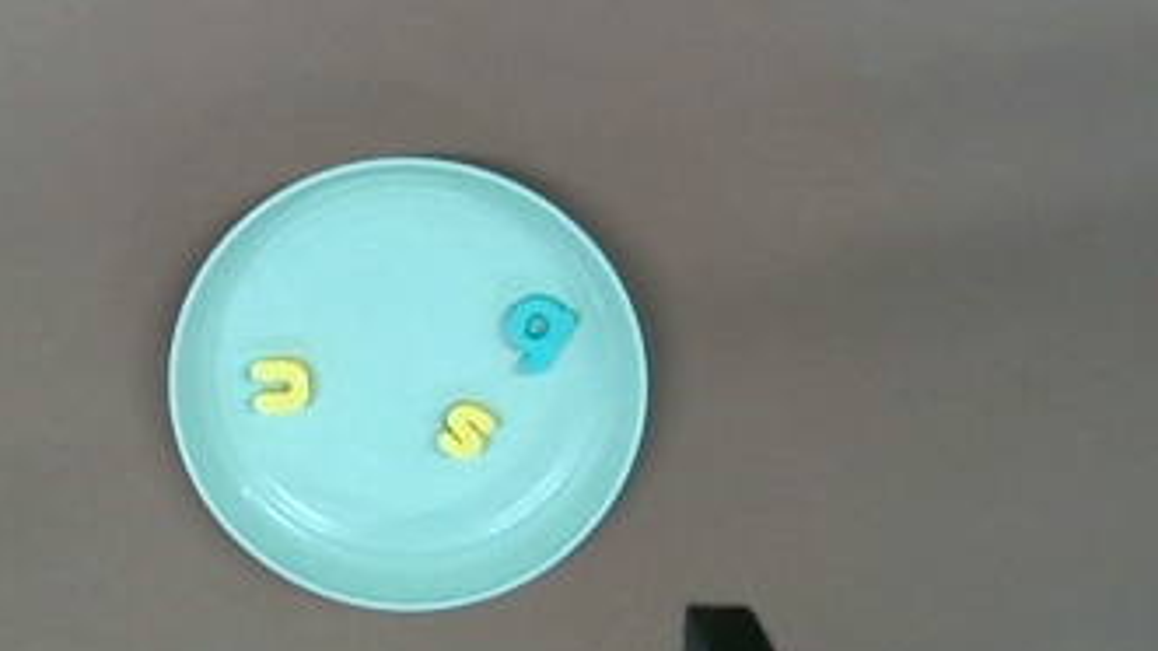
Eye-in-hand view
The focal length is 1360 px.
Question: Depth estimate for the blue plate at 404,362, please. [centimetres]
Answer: 58.0 centimetres, roughly.

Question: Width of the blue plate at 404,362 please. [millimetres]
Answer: Best guess: 197 millimetres.

